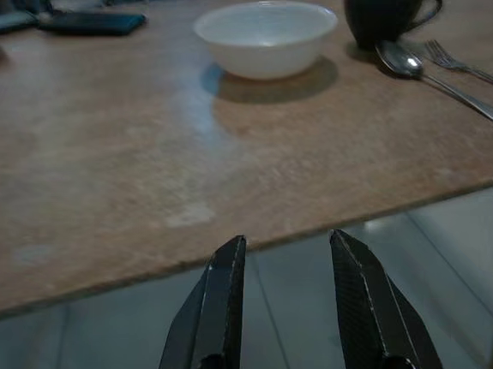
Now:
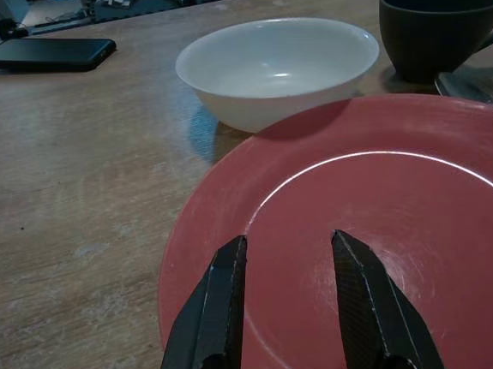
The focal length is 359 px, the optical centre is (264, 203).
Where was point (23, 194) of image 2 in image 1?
[89, 103]
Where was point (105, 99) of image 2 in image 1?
[140, 53]
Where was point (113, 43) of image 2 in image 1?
[143, 16]
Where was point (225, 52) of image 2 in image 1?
[230, 20]
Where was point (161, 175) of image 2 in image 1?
[182, 94]
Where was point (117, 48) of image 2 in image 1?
[145, 20]
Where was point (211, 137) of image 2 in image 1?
[216, 75]
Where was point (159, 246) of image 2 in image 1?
[181, 126]
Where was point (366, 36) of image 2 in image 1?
[327, 11]
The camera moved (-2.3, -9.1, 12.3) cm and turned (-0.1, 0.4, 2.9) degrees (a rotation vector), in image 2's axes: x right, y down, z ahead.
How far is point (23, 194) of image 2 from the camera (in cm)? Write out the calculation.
In image 1: (89, 103)
Lens distortion: small
Without the rotation = (89, 103) rotated by (0.1, -0.4, -2.9) degrees = (81, 111)
Shift in y = 111 - 194 = -83 px
Pixels from centre = 111 - 203 = -92 px
Depth = (focal length * move down - pixels from centre * move ahead) / shift = (359 * (-9.1) - (-92) * 12.3) / (-83) = (-3266.9 - (-1131.6)) / (-83) = -2135.3 / (-83) = 25.7 cm
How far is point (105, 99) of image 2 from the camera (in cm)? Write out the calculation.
In image 1: (140, 53)
Lens distortion: small
Without the rotation = (140, 53) rotated by (0.1, -0.4, -2.9) degrees = (130, 58)
Shift in y = 58 - 99 = -41 px
Pixels from centre = 58 - 203 = -145 px
Depth = (focal length * move down - pixels from centre * move ahead) / shift = (359 * (-9.1) - (-145) * 12.3) / (-41) = (-3266.9 - (-1783.5)) / (-41) = -1483.4 / (-41) = 36.2 cm
